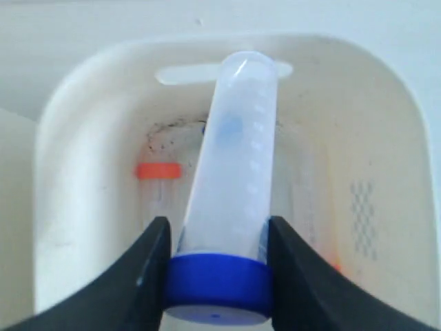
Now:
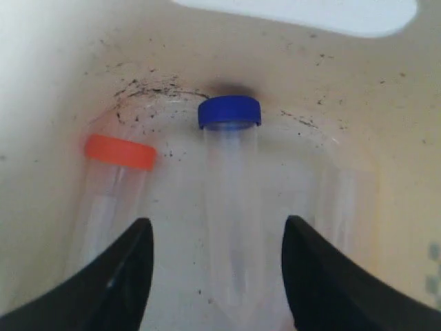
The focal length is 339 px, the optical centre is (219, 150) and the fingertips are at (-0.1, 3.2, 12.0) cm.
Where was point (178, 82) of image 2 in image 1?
[183, 117]
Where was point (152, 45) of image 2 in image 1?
[159, 106]
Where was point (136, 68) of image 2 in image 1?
[155, 118]
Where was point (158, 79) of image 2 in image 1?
[170, 119]
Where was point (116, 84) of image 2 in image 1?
[145, 130]
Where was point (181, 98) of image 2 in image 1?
[188, 126]
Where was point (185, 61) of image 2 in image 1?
[184, 106]
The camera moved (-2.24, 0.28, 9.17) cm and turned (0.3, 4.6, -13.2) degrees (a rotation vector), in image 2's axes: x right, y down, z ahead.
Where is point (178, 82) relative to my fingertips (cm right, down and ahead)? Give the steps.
Match in image 1: (183, 117)
Lens distortion: small
Corrected for the turn = (183, 117) rotated by (-0.3, -4.6, 13.2) degrees = (164, 108)
Disparity in y = 108 - 82 = 26 px
Pixels from centre = 108 - 150 = -42 px
Depth = (focal length * move down - pixels from centre * move ahead) / disparity = (339 * 0.28 - (-42) * 9.17) / 26 = (94.92 - (-385.14)) / 26 = 480.06 / 26 = 18.5 cm
Right of the camera = (x - centre x) * depth / focal length = (178 - 219) * 18.5 / 339 = -2.2 cm
Down from the camera = (y - centre y) * depth / focal length = (82 - 150) * 18.5 / 339 = -3.7 cm
Offset = (right, down, depth) - fingertips = (-2.2, -3.7, 18.5) - (-0.1, 3.2, 12.0) = (-2.1, -6.9, 6.5) cm
Would closing now pinch that exact spot? no
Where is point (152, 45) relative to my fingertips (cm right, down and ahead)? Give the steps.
Match in image 1: (159, 106)
Lens distortion: small
Corrected for the turn = (159, 106) rotated by (-0.3, -4.6, 13.2) degrees = (142, 91)
Disparity in y = 91 - 45 = 46 px
Pixels from centre = 91 - 150 = -59 px
Depth = (focal length * move down - pixels from centre * move ahead) / disparity = (339 * 0.28 - (-59) * 9.17) / 46 = (94.92 - (-541.03)) / 46 = 635.95 / 46 = 13.8 cm
Right of the camera = (x - centre x) * depth / focal length = (152 - 219) * 13.8 / 339 = -2.7 cm
Down from the camera = (y - centre y) * depth / focal length = (45 - 150) * 13.8 / 339 = -4.3 cm
Offset = (right, down, depth) - fingertips = (-2.7, -4.3, 13.8) - (-0.1, 3.2, 12.0) = (-2.6, -7.5, 1.8) cm
Would closing now pinch that exact spot? no
